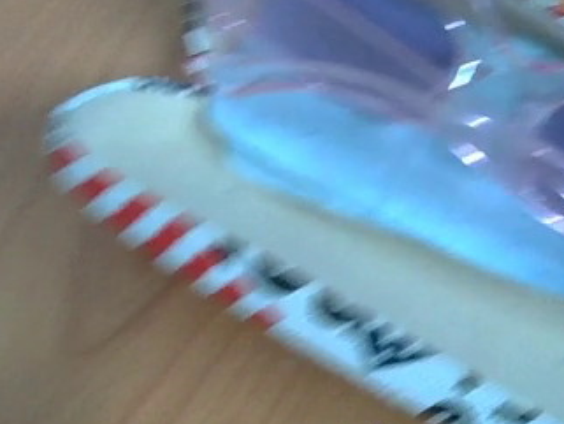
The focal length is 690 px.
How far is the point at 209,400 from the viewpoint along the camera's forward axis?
0.161 metres

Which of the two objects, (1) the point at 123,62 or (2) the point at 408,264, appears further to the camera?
(1) the point at 123,62

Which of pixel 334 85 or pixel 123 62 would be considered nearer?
pixel 334 85

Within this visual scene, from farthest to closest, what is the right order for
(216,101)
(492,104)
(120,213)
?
(216,101), (492,104), (120,213)

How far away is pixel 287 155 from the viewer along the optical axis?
169 mm

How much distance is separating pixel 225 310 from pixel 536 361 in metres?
0.075

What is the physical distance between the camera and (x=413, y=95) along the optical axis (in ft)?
0.497

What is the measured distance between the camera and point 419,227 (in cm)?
16.4

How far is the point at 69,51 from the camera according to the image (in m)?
0.190

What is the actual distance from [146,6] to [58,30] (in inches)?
0.96

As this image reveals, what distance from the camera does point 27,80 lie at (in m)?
0.186

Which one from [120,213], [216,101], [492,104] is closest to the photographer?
[120,213]

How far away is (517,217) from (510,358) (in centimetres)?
3.2

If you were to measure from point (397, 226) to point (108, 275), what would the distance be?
2.78 inches

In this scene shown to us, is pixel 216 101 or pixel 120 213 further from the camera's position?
pixel 216 101

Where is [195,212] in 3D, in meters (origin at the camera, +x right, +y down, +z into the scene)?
(-0.016, 0.000, 0.137)

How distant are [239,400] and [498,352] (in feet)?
0.200

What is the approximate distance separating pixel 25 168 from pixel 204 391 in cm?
7.1

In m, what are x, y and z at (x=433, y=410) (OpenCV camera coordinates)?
(0.027, 0.036, 0.122)

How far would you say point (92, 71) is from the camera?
0.189 m

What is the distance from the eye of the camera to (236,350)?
0.544 ft

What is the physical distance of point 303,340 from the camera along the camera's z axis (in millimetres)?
124

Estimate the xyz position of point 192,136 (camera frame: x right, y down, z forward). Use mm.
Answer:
(-21, -18, 172)
